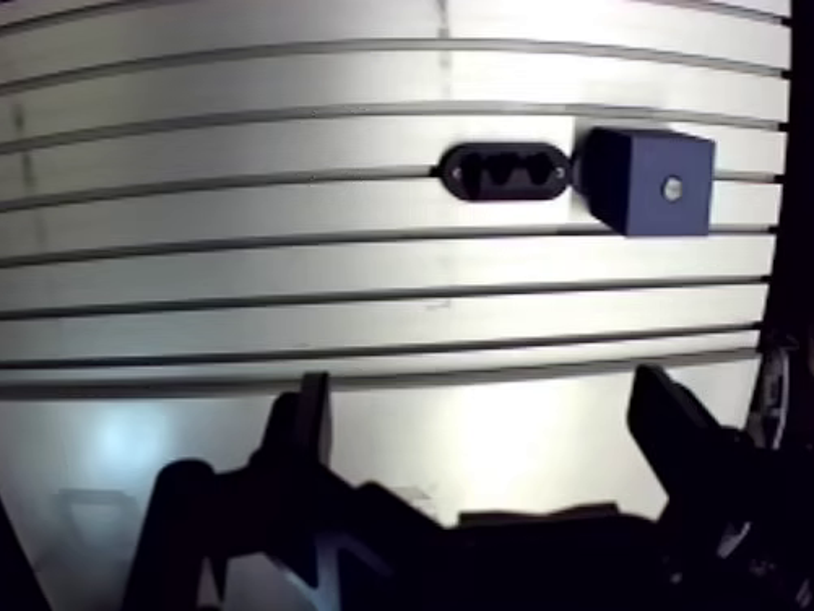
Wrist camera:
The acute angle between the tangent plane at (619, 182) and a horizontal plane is 84°.
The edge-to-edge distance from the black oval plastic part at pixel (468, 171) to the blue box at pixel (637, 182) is 1.0 centimetres.
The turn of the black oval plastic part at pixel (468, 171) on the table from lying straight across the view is 0°.
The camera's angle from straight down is 21°.
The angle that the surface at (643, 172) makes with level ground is 3°.
